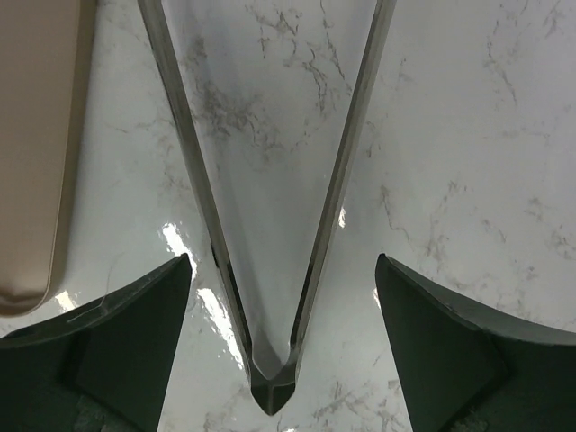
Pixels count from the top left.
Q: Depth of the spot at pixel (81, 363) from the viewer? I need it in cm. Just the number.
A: 7.1
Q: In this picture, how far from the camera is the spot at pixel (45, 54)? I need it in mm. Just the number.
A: 149
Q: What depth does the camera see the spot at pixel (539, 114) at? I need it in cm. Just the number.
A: 15.4
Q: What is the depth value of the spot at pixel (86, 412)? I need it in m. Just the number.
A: 0.074
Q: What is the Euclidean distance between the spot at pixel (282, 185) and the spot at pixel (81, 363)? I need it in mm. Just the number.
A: 108
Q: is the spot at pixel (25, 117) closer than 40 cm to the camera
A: yes
